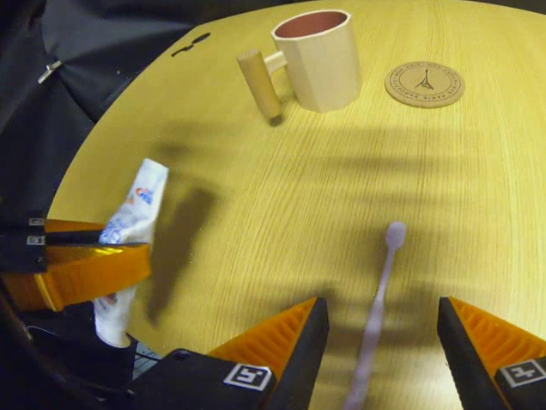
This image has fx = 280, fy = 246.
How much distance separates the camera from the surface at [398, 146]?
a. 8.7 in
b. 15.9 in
a. 8.7 in
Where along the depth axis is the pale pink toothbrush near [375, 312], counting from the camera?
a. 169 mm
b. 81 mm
a. 169 mm
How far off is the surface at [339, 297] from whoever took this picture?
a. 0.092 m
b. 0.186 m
b. 0.186 m
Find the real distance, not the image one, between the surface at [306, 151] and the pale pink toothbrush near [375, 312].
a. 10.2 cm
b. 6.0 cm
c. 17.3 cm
c. 17.3 cm
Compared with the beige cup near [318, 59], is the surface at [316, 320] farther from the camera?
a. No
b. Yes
a. No
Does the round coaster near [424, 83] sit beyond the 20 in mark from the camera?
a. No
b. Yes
a. No
